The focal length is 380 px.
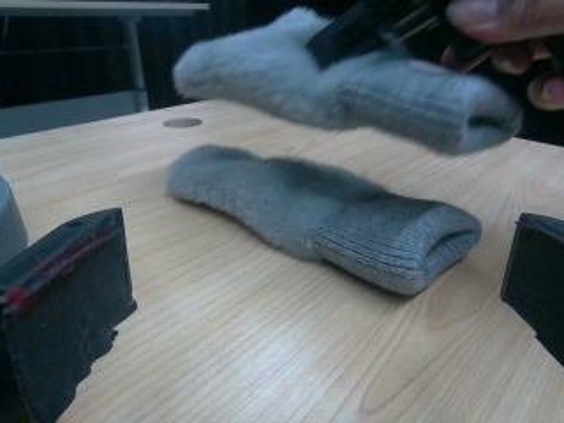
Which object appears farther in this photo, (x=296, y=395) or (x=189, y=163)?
(x=189, y=163)

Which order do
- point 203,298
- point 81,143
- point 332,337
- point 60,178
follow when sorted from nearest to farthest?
point 332,337, point 203,298, point 60,178, point 81,143

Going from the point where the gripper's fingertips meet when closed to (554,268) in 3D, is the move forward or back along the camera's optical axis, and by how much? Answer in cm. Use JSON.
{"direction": "back", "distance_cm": 3.5}

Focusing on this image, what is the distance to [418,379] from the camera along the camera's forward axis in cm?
15.4

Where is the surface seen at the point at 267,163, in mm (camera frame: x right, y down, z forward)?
(-11, -37, 288)

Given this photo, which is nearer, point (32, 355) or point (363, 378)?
point (32, 355)

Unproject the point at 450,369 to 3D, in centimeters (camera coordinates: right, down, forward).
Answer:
(7.0, 6.6, 15.9)

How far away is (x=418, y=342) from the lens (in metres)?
0.17

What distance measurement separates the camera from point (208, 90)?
9.59 inches

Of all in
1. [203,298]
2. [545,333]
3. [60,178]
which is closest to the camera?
[545,333]

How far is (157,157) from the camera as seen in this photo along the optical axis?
1.250 feet

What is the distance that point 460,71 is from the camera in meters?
0.19

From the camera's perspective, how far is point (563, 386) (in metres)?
0.15

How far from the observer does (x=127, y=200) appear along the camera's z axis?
0.30 m

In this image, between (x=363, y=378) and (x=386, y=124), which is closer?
(x=363, y=378)

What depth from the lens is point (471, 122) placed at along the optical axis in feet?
0.58

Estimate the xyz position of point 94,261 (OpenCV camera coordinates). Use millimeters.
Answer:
(-37, 10, 74)

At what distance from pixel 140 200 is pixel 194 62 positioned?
114mm

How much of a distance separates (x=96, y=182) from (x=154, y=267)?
14.8 centimetres

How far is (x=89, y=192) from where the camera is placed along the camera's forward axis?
0.31 metres

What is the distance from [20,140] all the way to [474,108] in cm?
46.1

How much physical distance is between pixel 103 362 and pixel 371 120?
0.539 ft

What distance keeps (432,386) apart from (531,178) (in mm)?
275

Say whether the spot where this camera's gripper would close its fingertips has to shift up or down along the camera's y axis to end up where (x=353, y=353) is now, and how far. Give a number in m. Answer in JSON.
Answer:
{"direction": "down", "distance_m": 0.055}

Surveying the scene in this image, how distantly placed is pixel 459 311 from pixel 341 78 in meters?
0.13

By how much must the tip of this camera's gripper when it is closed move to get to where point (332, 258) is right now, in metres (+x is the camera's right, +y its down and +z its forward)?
(0.018, 0.019, 0.100)

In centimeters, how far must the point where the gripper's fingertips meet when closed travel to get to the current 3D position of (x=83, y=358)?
6.6
